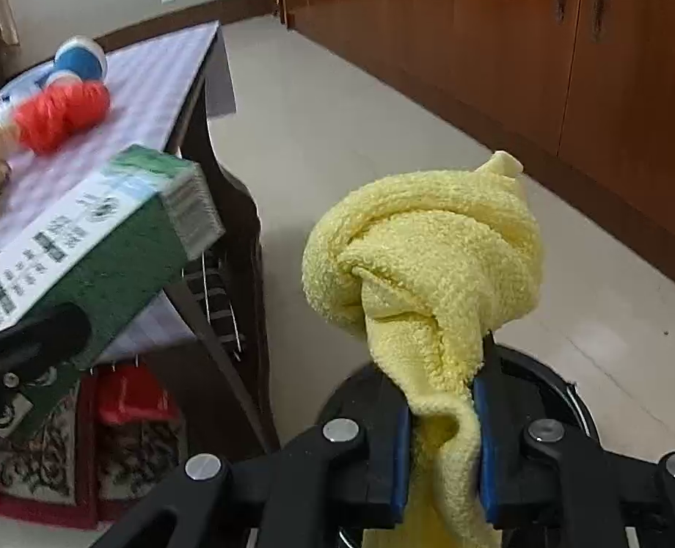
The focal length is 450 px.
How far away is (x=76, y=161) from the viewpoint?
1.057 ft

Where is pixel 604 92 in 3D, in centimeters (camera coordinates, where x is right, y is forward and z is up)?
(46.9, 65.4, 32.4)

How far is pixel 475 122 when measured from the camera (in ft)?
3.546

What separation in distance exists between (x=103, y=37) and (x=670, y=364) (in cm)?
305.6

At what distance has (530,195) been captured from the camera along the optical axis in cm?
93.3

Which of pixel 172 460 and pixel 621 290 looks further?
pixel 621 290

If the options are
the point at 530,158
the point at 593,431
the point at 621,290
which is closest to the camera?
the point at 593,431

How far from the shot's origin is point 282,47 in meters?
1.954

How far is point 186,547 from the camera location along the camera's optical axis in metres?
0.054

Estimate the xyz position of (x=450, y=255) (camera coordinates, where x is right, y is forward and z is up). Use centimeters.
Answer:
(2.5, 9.9, 0.4)

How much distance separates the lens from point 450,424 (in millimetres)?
86

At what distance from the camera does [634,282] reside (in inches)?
27.92

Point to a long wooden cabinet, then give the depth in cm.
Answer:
(617,29), 56.5 cm

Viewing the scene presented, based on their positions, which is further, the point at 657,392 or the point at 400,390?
the point at 657,392

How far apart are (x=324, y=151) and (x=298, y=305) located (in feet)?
1.751

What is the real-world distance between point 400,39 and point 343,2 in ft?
1.474

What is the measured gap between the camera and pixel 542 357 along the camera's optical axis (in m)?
0.643

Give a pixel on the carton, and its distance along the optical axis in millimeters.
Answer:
(89, 235), 146 millimeters

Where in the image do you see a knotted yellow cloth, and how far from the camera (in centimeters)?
(426, 264), 9.6 centimeters

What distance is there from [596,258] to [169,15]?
106.53 inches
